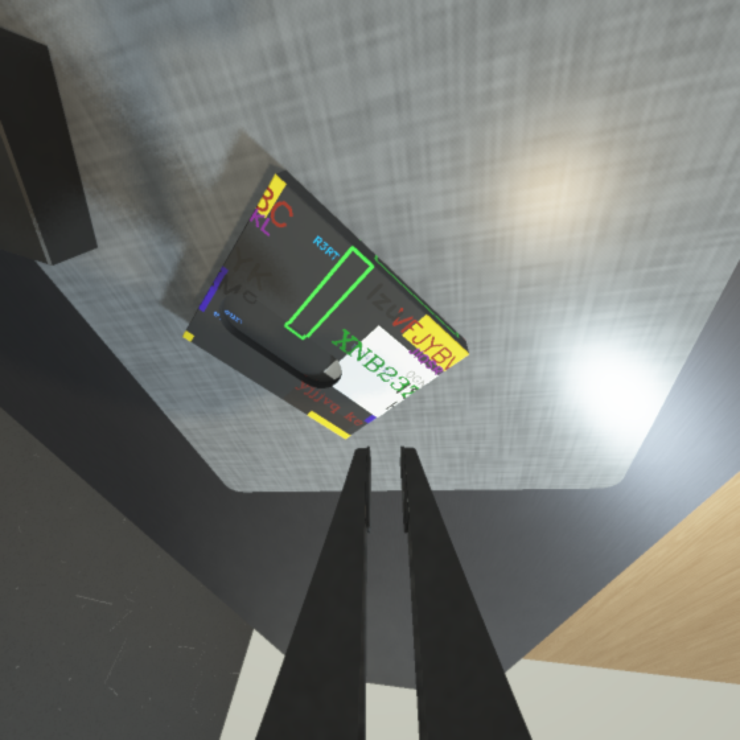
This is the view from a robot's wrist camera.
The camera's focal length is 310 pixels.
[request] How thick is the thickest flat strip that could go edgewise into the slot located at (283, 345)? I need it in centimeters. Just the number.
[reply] 3
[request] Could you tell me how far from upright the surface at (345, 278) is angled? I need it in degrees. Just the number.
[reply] 90
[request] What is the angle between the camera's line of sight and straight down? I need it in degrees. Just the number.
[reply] 39
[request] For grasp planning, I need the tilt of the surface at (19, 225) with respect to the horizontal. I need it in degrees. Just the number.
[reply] 0
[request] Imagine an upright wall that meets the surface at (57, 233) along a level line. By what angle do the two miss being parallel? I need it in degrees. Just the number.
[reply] 0
